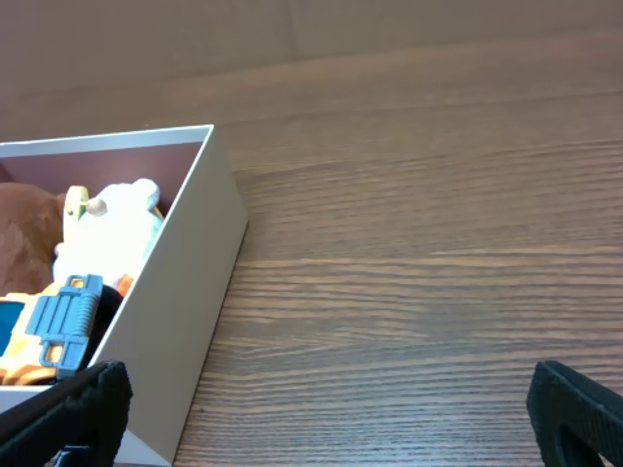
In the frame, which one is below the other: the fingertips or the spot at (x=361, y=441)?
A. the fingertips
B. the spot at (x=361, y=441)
B.

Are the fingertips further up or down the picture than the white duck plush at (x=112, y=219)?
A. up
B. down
B.

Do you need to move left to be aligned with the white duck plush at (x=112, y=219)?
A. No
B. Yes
B.

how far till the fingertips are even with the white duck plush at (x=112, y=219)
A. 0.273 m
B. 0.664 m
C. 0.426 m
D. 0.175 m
D.

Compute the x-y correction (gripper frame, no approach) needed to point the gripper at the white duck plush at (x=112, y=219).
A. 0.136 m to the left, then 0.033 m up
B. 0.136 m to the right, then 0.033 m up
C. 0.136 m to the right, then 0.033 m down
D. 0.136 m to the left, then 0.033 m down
D.

